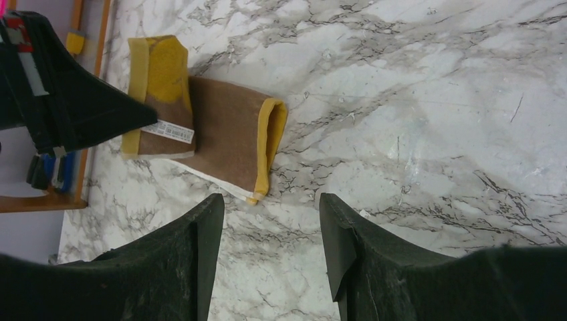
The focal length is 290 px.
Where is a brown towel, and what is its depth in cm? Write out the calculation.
Pixel: (241, 117)
Edge pixels: (216, 182), (241, 87)
Size in pixels = √((241 - 216)² + (182 - 87)²) = 98 px
Physical size ≈ 12.0 cm
Distance from the camera = focal length · physical size / size in pixels = 290 · 12.0 / 98 = 35.5 cm
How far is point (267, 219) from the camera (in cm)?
32.1
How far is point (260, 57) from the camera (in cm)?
34.6
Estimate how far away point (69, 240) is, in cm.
66.1
